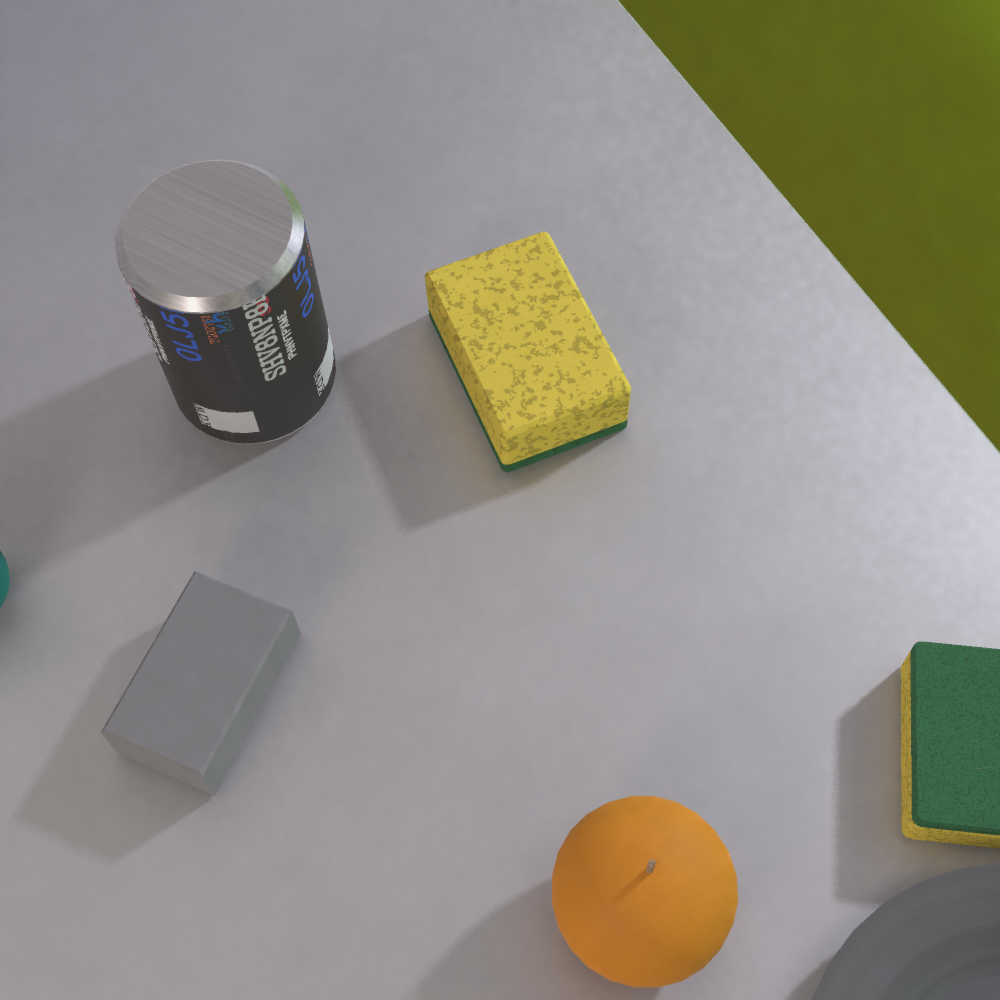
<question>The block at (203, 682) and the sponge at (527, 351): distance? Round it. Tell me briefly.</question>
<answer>Looks like 8 inches.</answer>
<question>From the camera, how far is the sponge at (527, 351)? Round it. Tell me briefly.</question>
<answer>25 inches.</answer>
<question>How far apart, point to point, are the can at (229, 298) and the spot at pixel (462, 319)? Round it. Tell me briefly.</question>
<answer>That's roughly 5 inches.</answer>
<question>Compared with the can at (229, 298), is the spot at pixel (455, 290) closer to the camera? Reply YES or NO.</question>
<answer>NO</answer>
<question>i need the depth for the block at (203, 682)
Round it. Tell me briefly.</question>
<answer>It's 23 inches away.</answer>
